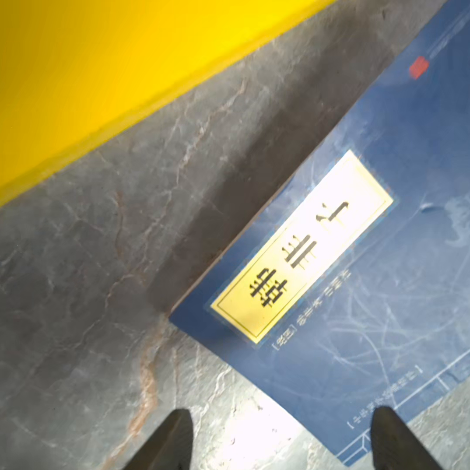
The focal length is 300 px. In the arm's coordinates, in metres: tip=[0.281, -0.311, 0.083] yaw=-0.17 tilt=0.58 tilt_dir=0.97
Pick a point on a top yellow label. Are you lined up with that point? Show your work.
Top yellow label: at (349, 199)
Spot straight below the gripper: (245, 375)
Offset right in the image: about 0.042 m
Offset up in the image: about 0.077 m
Image right, in the arm's axes = (cos(yaw), sin(yaw)) = (cos(-0.17), sin(-0.17)) = (0.986, -0.169)
Image up, in the arm's axes = (-sin(yaw), cos(yaw)) = (0.169, 0.986)
Move = offset right * image right + offset up * image up = 0.042 * (0.986, -0.169) + 0.077 * (0.169, 0.986) = (0.054, 0.069) m
New position = tip + move = (0.281, -0.311) + (0.054, 0.069) = (0.335, -0.242) m
Distance to move = sqrt(0.054^2 + 0.069^2) = 0.088 m
Lined up (within 0.02 m)? 0.088 >= 0.02, so no
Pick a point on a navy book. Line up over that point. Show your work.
Navy book: at (451, 214)
Spot straight below the gripper: (245, 375)
Offset right in the image: about 0.085 m
Offset up in the image: about 0.070 m
Image right, in the arm's axes = (cos(yaw), sin(yaw)) = (cos(-0.17), sin(-0.17)) = (0.986, -0.169)
Image up, in the arm's axes = (-sin(yaw), cos(yaw)) = (0.169, 0.986)
Move = offset right * image right + offset up * image up = 0.085 * (0.986, -0.169) + 0.070 * (0.169, 0.986) = (0.096, 0.055) m
New position = tip + move = (0.281, -0.311) + (0.096, 0.055) = (0.377, -0.256) m
Distance to move = sqrt(0.096^2 + 0.055^2) = 0.111 m
Lined up already (within 0.02 m)? 0.111 >= 0.02, so no
